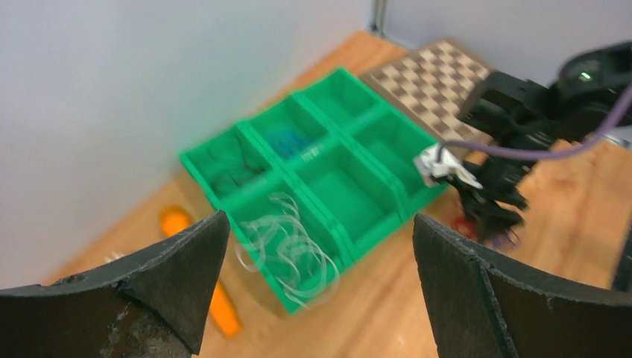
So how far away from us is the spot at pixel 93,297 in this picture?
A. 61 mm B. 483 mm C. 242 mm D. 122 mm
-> A.
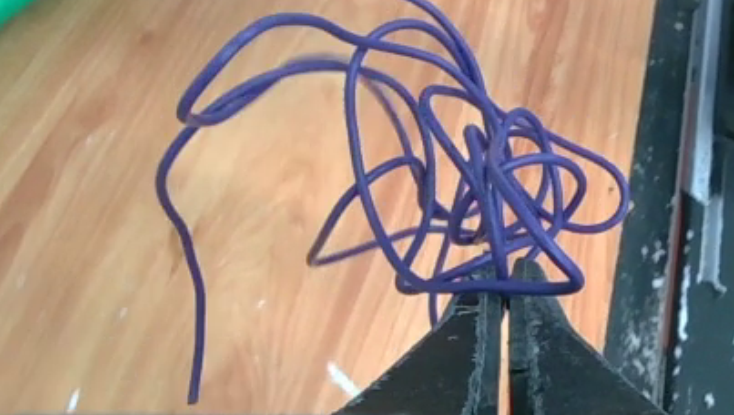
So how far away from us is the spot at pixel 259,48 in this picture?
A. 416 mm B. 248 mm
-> A.
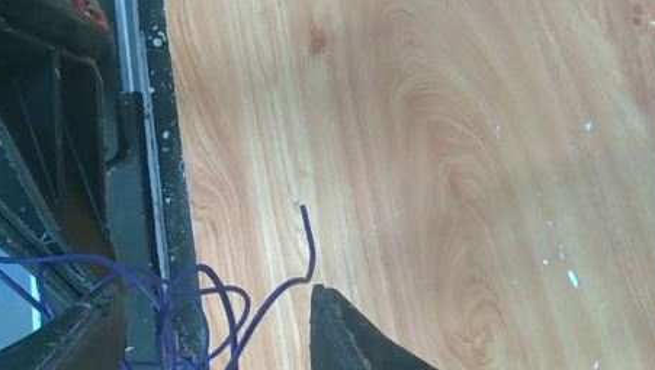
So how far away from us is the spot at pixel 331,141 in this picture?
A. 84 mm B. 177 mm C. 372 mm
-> C.
